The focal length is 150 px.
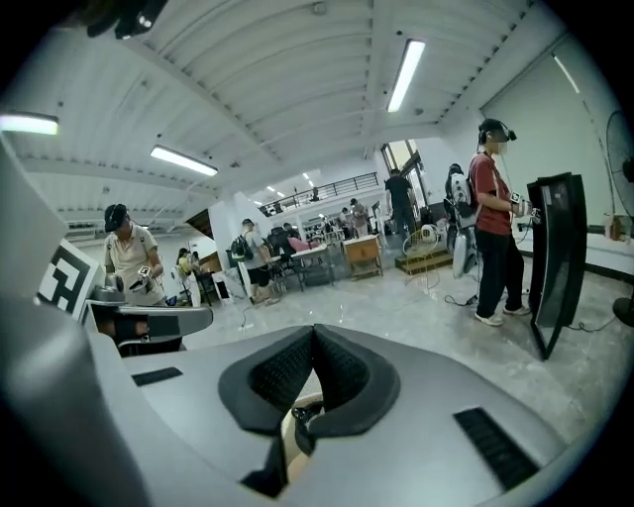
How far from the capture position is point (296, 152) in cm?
284.5

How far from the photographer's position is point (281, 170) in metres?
3.101

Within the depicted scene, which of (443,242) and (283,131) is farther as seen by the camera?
(443,242)

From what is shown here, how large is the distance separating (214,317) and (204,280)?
151.9 centimetres

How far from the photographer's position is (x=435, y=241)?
2704 mm

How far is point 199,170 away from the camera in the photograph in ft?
6.180

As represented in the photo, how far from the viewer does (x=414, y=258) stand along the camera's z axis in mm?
2432

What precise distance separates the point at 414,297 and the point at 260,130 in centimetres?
323.4

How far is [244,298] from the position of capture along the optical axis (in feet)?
10.924

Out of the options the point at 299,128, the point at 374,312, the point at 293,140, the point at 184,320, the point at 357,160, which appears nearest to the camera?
the point at 184,320

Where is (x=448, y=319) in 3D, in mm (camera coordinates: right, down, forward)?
(1222, 627, 1029)

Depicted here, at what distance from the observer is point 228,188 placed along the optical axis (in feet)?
10.614

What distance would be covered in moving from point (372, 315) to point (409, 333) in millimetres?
485

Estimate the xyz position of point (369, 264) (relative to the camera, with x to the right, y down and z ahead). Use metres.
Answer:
(1.106, 0.284, 2.933)

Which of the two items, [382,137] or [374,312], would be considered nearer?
[374,312]

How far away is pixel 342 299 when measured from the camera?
2.150 metres

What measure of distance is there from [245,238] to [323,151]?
7.685 feet

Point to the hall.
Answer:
(493,218)
